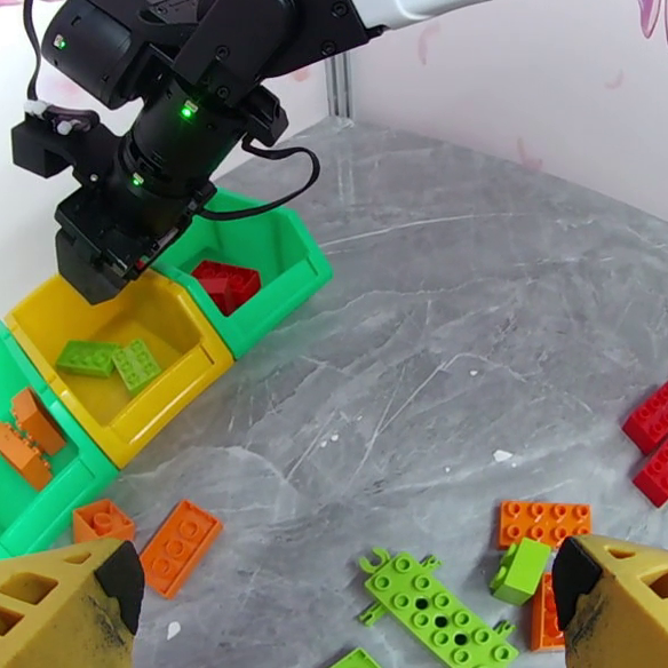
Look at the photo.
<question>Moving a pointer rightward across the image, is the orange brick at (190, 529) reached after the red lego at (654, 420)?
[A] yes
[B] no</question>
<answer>B</answer>
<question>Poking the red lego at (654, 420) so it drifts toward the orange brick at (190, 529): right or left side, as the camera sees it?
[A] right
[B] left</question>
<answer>A</answer>
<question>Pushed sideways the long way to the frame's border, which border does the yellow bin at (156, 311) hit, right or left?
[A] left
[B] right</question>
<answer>B</answer>
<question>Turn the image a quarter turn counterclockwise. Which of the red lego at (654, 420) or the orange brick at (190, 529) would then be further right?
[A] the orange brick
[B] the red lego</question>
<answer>A</answer>
